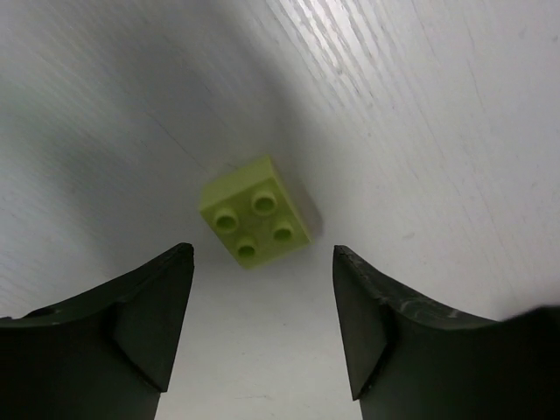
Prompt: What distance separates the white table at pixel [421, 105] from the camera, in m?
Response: 0.136 m

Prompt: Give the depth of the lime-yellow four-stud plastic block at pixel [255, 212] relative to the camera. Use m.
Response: 0.128 m

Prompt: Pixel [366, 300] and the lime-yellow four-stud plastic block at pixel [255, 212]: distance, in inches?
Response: 2.1 in

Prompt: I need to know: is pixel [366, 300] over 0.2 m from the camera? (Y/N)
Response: N

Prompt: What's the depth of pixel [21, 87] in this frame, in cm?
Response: 11.6 cm

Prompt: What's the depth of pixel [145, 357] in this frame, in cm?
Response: 9.7 cm

